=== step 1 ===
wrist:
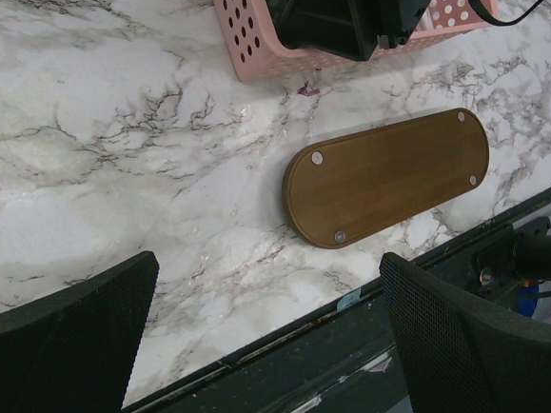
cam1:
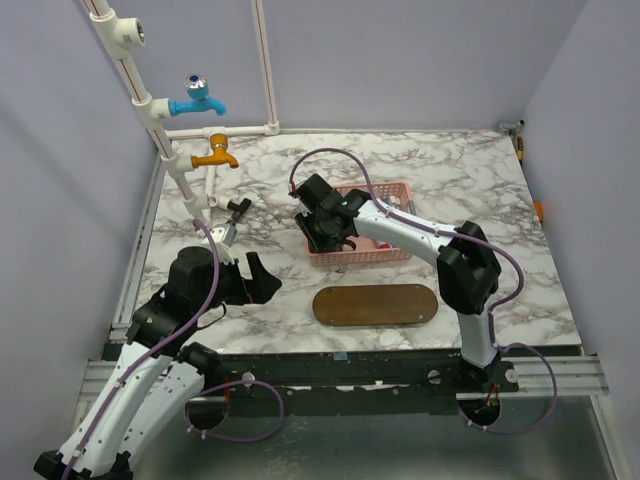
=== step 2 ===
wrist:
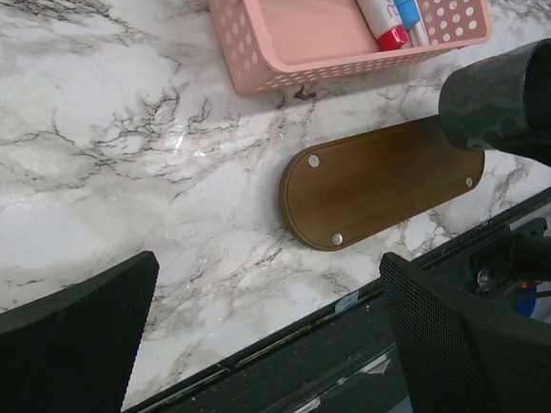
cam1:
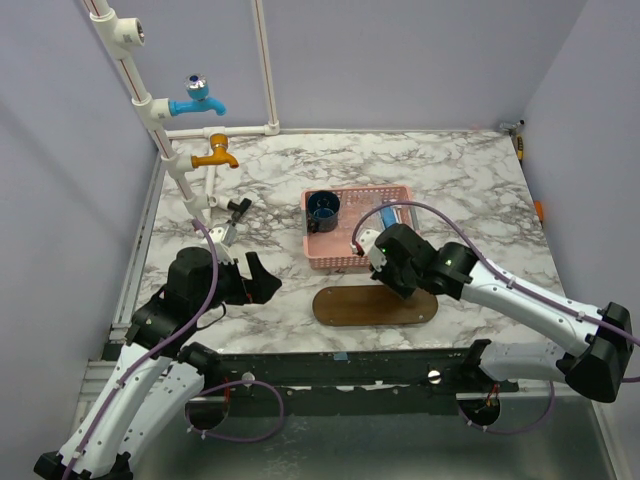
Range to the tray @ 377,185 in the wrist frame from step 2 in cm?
37.9 cm.
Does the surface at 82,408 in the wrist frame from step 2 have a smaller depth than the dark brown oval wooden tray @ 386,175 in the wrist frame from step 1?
Yes.
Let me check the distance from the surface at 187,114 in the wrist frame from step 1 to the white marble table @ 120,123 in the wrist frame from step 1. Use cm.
5.3 cm.
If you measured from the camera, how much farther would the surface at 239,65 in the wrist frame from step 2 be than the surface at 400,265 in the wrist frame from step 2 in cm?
18.1 cm.
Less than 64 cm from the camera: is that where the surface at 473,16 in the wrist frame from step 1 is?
Yes.
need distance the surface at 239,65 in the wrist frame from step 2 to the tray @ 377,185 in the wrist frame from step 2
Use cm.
17.8 cm.
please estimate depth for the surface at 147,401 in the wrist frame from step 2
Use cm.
28.6 cm.
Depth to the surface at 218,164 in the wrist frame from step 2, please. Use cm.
32.6 cm.
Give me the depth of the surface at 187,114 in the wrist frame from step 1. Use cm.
31.1 cm.
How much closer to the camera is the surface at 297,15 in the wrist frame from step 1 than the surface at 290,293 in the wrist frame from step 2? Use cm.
10.9 cm.
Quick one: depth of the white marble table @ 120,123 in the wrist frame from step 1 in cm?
28.6 cm.
